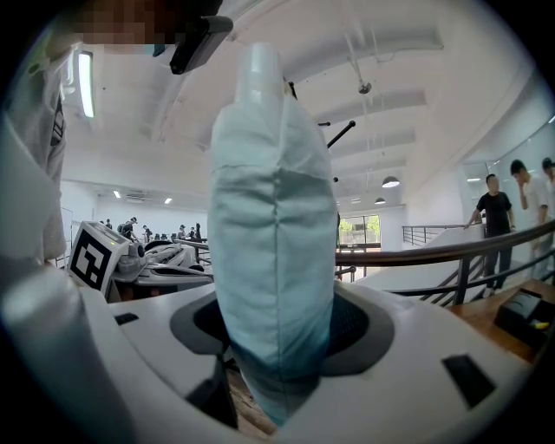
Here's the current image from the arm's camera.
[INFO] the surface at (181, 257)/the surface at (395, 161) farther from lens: the surface at (395, 161)
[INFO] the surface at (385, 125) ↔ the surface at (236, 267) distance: 430 cm
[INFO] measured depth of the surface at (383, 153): 330 cm
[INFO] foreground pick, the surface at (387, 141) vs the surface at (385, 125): the surface at (385, 125)
